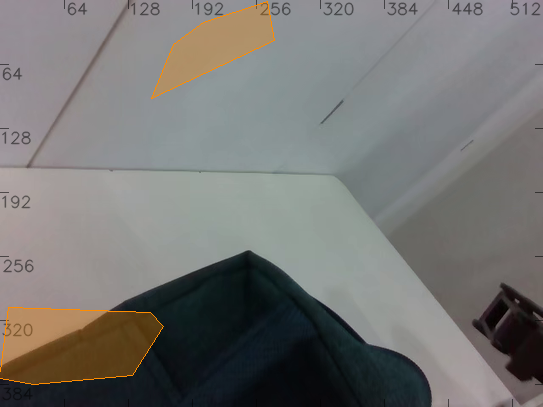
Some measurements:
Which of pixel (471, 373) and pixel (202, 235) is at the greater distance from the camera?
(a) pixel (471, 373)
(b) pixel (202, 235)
(a) pixel (471, 373)
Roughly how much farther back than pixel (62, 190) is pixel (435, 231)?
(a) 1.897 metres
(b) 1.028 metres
(b) 1.028 metres
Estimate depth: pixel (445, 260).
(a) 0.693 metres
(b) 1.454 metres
(b) 1.454 metres
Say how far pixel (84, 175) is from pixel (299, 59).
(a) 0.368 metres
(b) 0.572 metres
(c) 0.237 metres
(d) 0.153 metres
(c) 0.237 metres
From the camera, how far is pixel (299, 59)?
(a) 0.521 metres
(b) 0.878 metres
(a) 0.521 metres
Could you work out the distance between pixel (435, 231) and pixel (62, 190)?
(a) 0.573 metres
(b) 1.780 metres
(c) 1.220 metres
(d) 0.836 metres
(c) 1.220 metres
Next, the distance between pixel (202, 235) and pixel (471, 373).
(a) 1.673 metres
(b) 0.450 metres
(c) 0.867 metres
(b) 0.450 metres
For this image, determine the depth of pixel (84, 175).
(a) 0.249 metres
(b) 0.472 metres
(b) 0.472 metres
